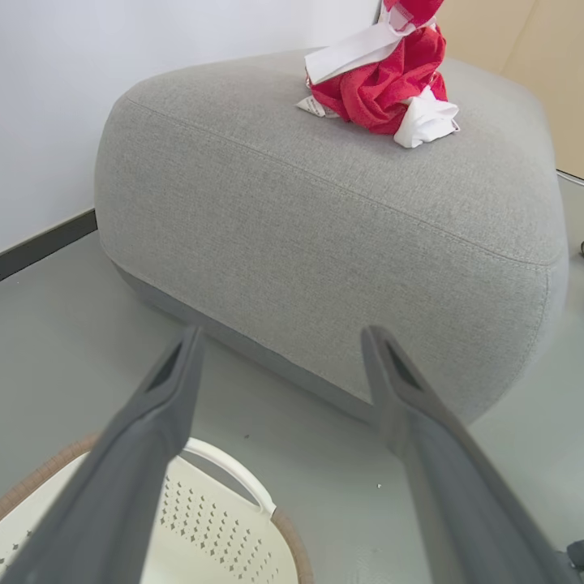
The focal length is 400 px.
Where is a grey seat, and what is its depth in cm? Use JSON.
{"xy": [332, 211], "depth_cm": 36.3}
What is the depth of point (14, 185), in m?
0.567
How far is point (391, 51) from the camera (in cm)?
35.5
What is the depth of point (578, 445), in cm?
59.7
